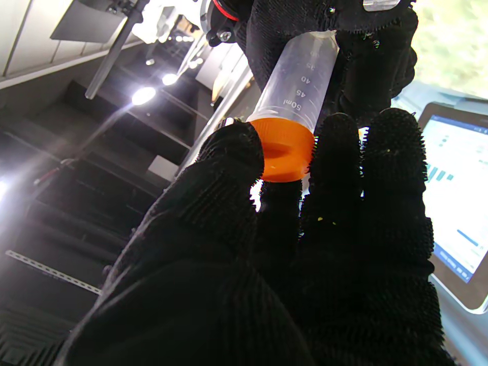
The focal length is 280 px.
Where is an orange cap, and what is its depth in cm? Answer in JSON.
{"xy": [285, 136], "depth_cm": 12.2}
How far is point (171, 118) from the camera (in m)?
4.52
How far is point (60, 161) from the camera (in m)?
3.37
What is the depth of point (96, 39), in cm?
109.4
